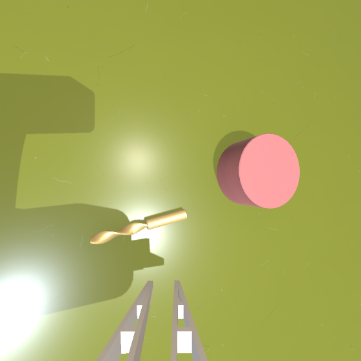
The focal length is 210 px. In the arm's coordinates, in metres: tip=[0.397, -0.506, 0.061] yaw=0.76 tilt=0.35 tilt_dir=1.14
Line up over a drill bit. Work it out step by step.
Drill bit: pixel (140, 226)
Where the gripper would land: (156, 270)
Offset right in the image: about -0.013 m
Offset up in the image: about 0.033 m
Image right, in the arm's axes = (cos(yaw), sin(yaw)) = (cos(0.76), sin(0.76)) = (0.725, 0.689)
Image up, in the arm's axes = (-sin(yaw), cos(yaw)) = (-0.689, 0.725)
Move = offset right * image right + offset up * image up = -0.013 * (0.725, 0.689) + 0.033 * (-0.689, 0.725) = (-0.032, 0.015) m
New position = tip + move = (0.397, -0.506) + (-0.032, 0.015) = (0.365, -0.491) m
Length of the move = sqrt((-0.032)^2 + 0.015^2) = 0.035 m
Lined up before the move (within 0.02 m)? 0.035 >= 0.02, so no
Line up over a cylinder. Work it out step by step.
Cylinder: pixel (259, 171)
Where the gripper would land: (156, 270)
Offset right in the image: about 0.065 m
Offset up in the image: about 0.070 m
Image right, in the arm's axes = (cos(yaw), sin(yaw)) = (cos(0.76), sin(0.76)) = (0.725, 0.689)
Image up, in the arm's axes = (-sin(yaw), cos(yaw)) = (-0.689, 0.725)
Move = offset right * image right + offset up * image up = 0.065 * (0.725, 0.689) + 0.070 * (-0.689, 0.725) = (-0.001, 0.096) m
New position = tip + move = (0.397, -0.506) + (-0.001, 0.096) = (0.396, -0.410) m
Length of the move = sqrt((-0.001)^2 + 0.096^2) = 0.096 m
Lined up before the move (within 0.02 m)? 0.096 >= 0.02, so no
